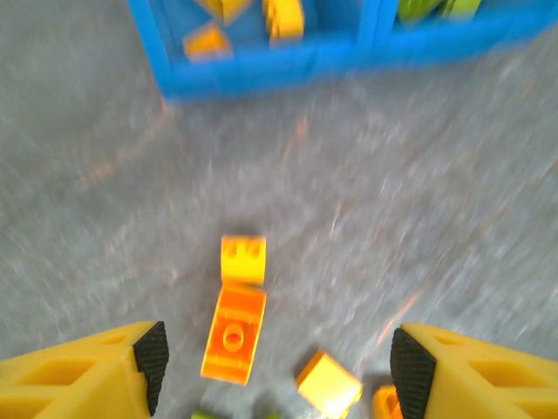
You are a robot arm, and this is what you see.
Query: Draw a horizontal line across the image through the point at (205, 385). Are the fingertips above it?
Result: Yes.
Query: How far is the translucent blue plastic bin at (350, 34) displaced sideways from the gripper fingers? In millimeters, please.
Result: That's 49 millimeters to the right.
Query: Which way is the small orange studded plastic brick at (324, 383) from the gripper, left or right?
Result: Right for the small orange studded plastic brick at (324, 383).
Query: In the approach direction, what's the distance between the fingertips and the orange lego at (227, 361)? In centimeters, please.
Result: Roughly 8.9 centimeters ahead of the tips.
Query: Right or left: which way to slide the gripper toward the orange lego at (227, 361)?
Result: The answer is left.
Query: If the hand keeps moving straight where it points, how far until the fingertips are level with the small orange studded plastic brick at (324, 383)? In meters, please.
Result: 0.102 meters ahead.
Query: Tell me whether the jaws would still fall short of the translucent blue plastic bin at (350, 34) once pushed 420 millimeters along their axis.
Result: No
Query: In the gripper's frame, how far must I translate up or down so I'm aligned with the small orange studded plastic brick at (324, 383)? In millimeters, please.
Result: The up/down move of the end effector in its own frame that lines it up with the small orange studded plastic brick at (324, 383) is 152 millimeters down.
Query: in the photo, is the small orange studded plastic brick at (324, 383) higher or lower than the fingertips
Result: The small orange studded plastic brick at (324, 383) is lower in the photo.
